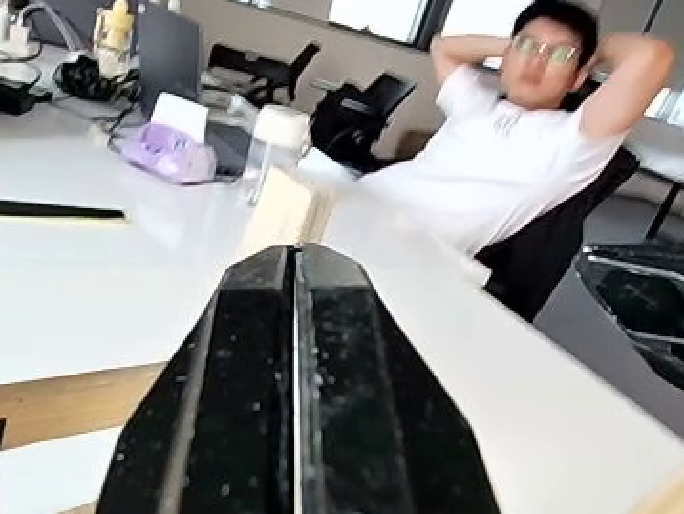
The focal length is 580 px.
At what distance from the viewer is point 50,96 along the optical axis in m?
0.974

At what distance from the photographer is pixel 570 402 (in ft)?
2.157

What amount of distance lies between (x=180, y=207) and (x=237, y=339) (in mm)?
725

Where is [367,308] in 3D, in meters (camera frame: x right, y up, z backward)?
(0.003, -0.006, -0.071)

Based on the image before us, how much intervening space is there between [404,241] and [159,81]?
0.504m

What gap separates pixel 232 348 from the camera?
2.61 inches

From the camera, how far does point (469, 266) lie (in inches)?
37.44

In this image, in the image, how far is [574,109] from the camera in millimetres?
1214

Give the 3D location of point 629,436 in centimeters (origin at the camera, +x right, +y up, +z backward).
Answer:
(28.7, -18.0, -63.5)

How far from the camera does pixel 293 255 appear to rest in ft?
0.291

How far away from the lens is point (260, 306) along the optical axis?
0.072m

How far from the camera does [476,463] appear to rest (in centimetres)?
6.0

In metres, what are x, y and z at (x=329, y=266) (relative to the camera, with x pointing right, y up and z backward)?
(-0.002, -0.001, -0.083)

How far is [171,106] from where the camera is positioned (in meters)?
0.852
